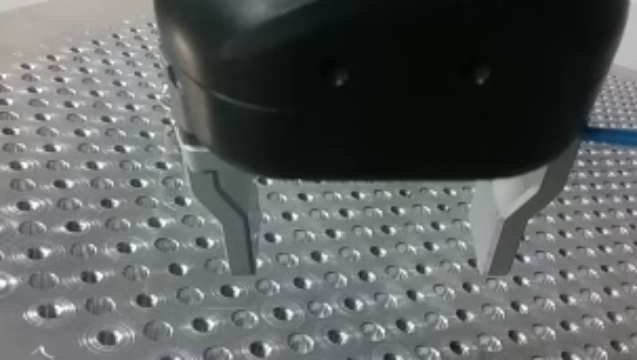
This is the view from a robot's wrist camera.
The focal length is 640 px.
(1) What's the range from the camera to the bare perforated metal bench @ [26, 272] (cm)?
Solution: about 19.9 centimetres
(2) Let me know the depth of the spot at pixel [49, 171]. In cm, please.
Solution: about 25.2 centimetres
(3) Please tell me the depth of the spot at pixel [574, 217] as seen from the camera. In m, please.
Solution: about 0.339 metres
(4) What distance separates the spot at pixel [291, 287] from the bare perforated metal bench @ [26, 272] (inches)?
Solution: about 3.4 inches
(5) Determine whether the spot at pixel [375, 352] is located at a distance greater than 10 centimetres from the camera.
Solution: yes
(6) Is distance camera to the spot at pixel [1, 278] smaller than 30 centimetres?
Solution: yes
